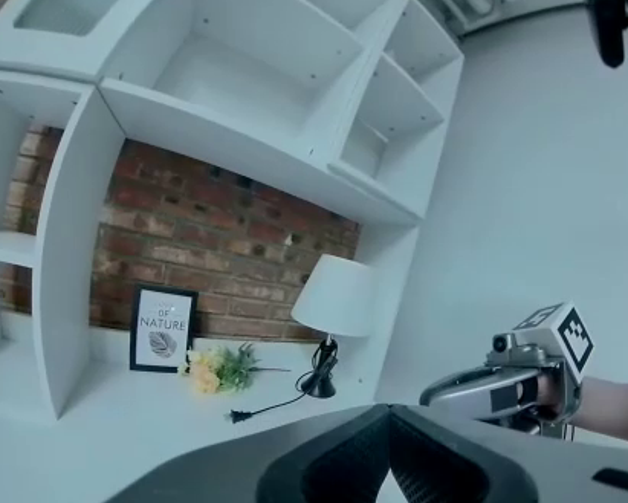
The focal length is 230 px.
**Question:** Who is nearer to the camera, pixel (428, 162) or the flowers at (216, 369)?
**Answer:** the flowers at (216, 369)

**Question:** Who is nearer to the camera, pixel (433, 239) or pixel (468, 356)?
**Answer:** pixel (468, 356)

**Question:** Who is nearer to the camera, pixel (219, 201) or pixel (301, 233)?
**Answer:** pixel (219, 201)

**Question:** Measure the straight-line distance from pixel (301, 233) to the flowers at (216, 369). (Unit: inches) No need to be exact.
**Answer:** ~18 inches

